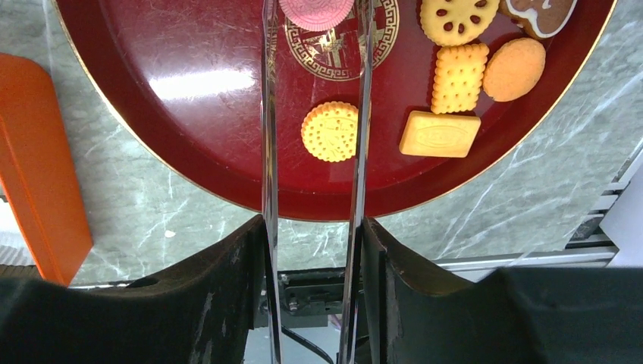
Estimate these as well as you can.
Prompt: Estimate the camera's range to the square cracker @ <458, 76>. Use m. Number only.
Response: 0.218

Prompt: Relative to the camera, is the spot at <231, 174> farther off than the spot at <5, 117>? Answer yes or no.
Response: yes

Prompt: If you measured from the camera, would the spot at <101, 229> or the spot at <258, 141> be closer?
Response: spot at <258, 141>

Prompt: Looking at this photo, what's the depth of the spot at <484, 258> (m)? Number only.
Response: 0.380

Prompt: Along the viewing direction, how far away is the spot at <144, 261> (m)? Number only.
Response: 0.344

Prompt: Is the spot at <627, 152> less than 0.7 m away from where the picture was taken? Answer yes or no.
Response: yes

